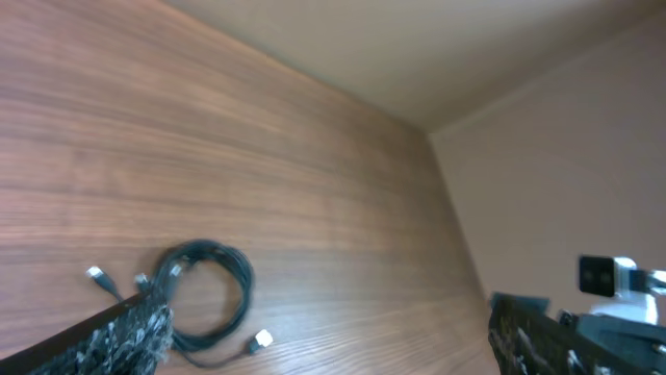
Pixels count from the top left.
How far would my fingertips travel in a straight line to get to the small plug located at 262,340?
35.8 cm
